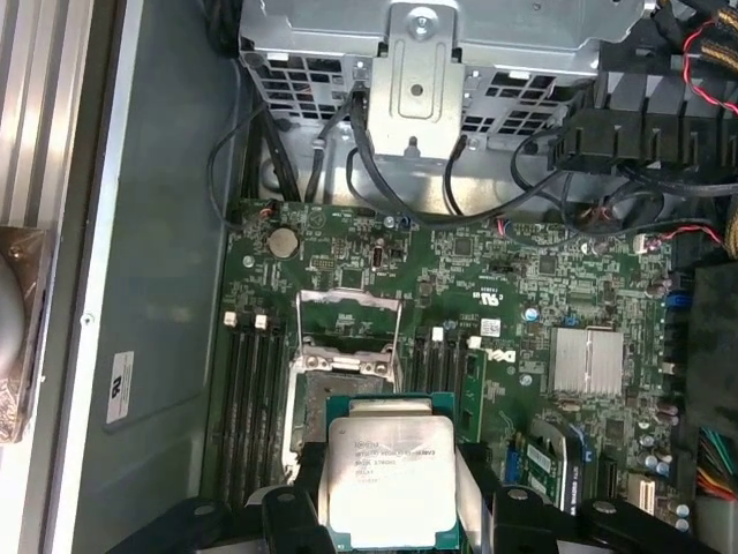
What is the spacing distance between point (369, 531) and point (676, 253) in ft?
0.913

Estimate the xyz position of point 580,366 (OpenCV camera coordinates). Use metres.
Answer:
(0.139, 0.054, 0.294)

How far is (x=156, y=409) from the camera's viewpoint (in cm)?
23.8

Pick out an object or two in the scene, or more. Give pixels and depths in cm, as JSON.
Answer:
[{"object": "cpu", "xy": [391, 479], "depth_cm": 15.3}]

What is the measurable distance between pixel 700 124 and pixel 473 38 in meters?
0.130

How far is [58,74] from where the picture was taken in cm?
35.3

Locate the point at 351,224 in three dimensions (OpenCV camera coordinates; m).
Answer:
(-0.010, -0.040, 0.317)

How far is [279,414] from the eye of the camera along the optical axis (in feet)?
1.010

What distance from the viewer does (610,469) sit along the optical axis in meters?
0.294

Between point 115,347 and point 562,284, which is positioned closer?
point 115,347

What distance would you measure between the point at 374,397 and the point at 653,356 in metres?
0.237

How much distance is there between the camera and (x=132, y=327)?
20.9 centimetres

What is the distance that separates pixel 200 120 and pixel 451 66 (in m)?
0.143

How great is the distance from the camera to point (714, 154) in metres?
0.244

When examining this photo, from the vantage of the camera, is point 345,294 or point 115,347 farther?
point 345,294

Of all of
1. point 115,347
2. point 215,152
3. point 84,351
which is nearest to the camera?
point 84,351

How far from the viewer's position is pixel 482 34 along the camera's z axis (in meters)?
0.240

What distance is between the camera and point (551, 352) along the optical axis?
0.304m
